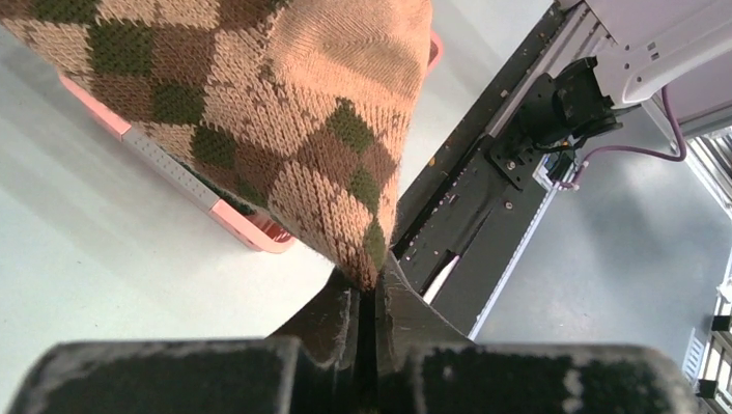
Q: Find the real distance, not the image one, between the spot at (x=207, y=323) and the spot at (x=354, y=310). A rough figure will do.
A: Approx. 33 cm.
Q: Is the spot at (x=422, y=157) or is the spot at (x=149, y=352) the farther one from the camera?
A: The spot at (x=422, y=157).
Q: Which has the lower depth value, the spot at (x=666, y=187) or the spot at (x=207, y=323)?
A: The spot at (x=207, y=323).
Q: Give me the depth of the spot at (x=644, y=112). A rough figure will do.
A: Approx. 77 cm.
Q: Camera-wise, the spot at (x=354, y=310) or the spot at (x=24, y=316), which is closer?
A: The spot at (x=354, y=310).
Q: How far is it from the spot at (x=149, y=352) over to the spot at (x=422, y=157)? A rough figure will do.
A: Approx. 51 cm.
